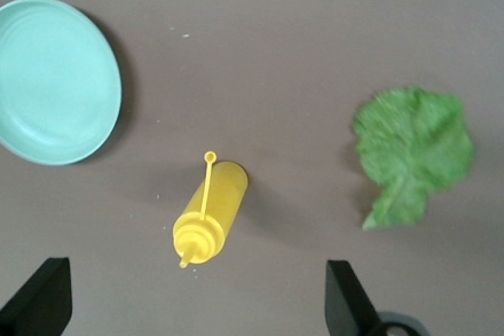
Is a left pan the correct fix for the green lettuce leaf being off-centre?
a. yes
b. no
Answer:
b
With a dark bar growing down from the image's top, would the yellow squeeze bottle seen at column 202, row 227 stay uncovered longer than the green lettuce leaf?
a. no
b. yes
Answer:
b
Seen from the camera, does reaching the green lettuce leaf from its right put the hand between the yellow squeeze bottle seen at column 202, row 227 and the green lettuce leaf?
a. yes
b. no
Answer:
b
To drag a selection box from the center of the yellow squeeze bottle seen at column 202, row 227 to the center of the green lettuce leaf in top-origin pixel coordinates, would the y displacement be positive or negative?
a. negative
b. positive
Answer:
a
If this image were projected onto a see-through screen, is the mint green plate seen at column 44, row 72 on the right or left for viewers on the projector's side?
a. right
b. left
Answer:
b
